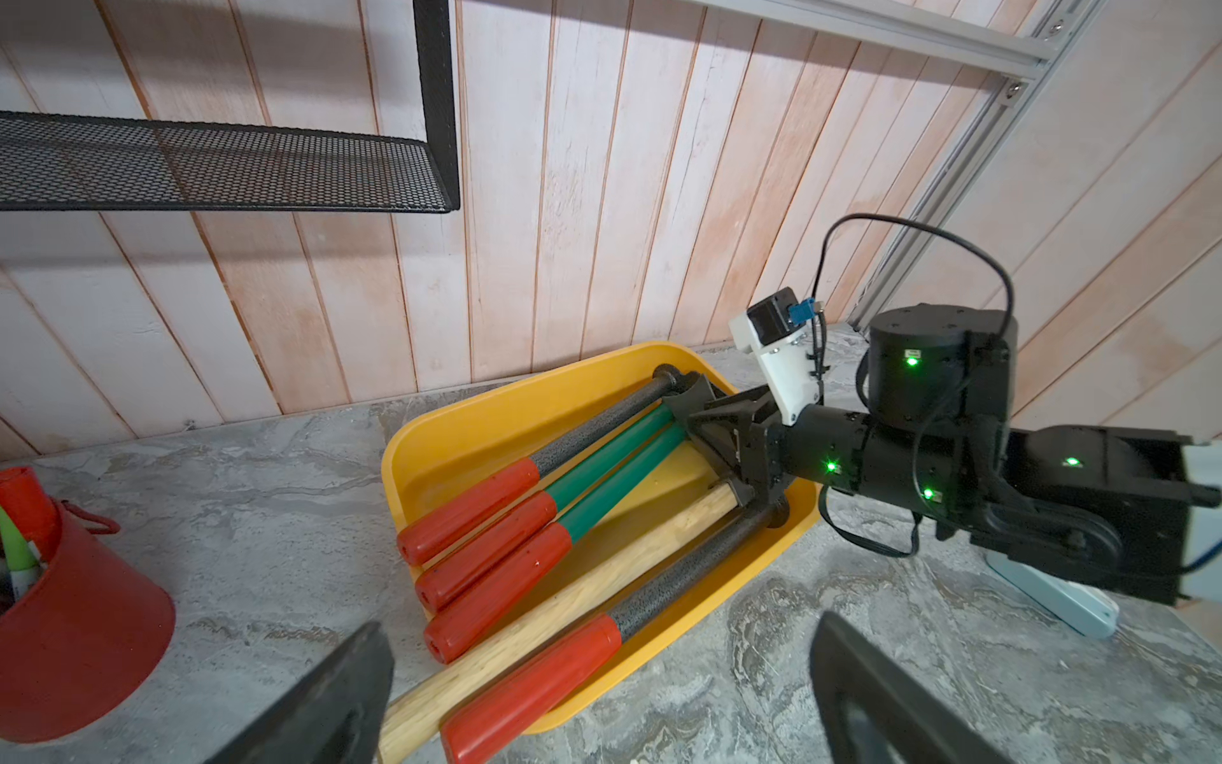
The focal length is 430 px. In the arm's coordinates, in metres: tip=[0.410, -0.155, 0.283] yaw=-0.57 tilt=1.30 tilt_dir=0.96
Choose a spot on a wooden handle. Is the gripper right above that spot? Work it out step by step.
Wooden handle: at (414, 714)
Spot straight below the gripper: below the image
Offset right in the image ~ -0.068 m
Offset up in the image ~ 0.018 m
Image right, in the arm's axes = (cos(yaw), sin(yaw)) = (cos(-0.57), sin(-0.57)) = (0.842, -0.540)
Image up, in the arm's axes = (-sin(yaw), cos(yaw)) = (0.540, 0.842)
Move = offset right * image right + offset up * image up = -0.068 * (0.842, -0.540) + 0.018 * (0.540, 0.842) = (-0.048, 0.052) m
New position = tip + move = (0.410, -0.155) + (-0.048, 0.052) = (0.362, -0.103) m
Distance to move = sqrt((-0.048)**2 + 0.052**2) = 0.071 m
Lined up (within 0.02 m)? 0.071 >= 0.02, so no
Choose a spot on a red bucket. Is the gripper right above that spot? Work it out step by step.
Red bucket: at (104, 656)
Spot straight below the gripper: below the image
Offset right in the image ~ -0.262 m
Offset up in the image ~ 0.049 m
Image right, in the arm's axes = (cos(yaw), sin(yaw)) = (cos(-0.57), sin(-0.57)) = (0.842, -0.540)
Image up, in the arm's axes = (-sin(yaw), cos(yaw)) = (0.540, 0.842)
Move = offset right * image right + offset up * image up = -0.262 * (0.842, -0.540) + 0.049 * (0.540, 0.842) = (-0.194, 0.183) m
New position = tip + move = (0.410, -0.155) + (-0.194, 0.183) = (0.216, 0.028) m
Distance to move = sqrt((-0.194)**2 + 0.183**2) = 0.267 m
Lined up (within 0.02 m)? 0.267 >= 0.02, so no
